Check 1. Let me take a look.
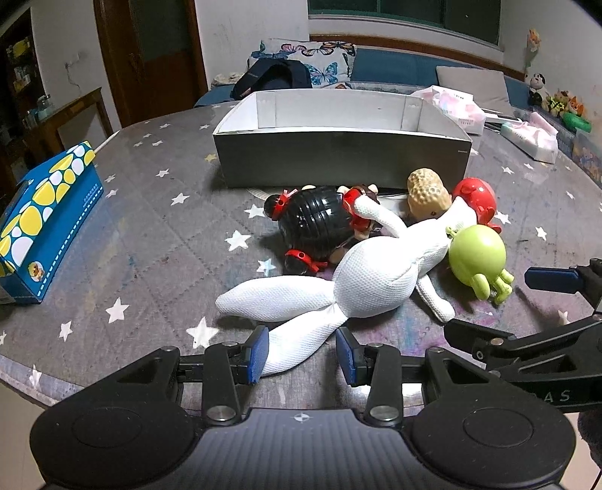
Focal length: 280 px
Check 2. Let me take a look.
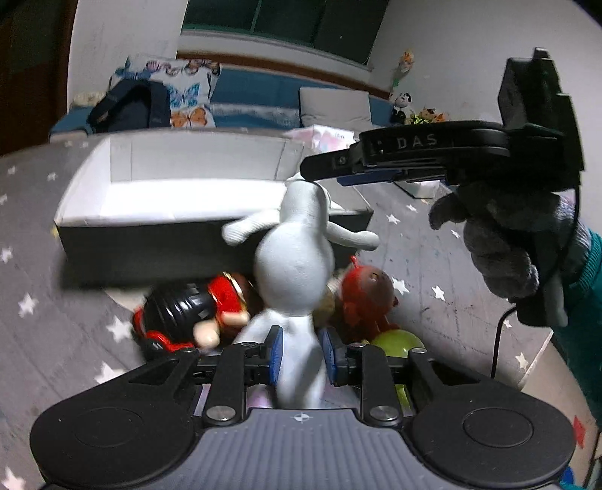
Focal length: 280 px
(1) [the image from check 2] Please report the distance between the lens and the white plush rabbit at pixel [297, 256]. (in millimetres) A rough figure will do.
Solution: approximately 167mm
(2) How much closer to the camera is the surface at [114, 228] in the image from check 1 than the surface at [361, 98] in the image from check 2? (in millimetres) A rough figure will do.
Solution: 1575mm
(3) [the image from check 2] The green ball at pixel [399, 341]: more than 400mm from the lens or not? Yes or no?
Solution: no
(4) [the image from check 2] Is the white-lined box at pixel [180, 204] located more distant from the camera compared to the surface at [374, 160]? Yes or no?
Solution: yes
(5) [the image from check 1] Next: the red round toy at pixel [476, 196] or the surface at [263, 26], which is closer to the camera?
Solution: the red round toy at pixel [476, 196]
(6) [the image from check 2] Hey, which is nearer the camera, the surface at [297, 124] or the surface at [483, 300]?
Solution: the surface at [483, 300]
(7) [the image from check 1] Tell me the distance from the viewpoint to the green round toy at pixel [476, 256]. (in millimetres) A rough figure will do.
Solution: approximately 183mm
